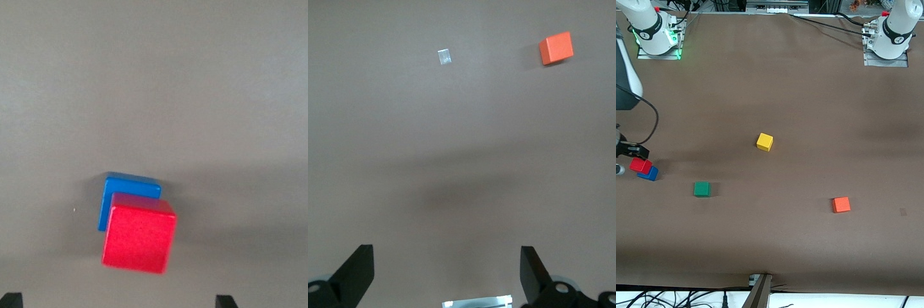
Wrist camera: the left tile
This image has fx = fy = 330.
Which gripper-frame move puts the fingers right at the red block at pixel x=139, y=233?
0.8 cm to the right, 1.6 cm up and 7.2 cm forward.

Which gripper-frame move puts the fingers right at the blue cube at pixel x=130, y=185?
0.0 cm to the right, 4.3 cm up and 13.1 cm forward.

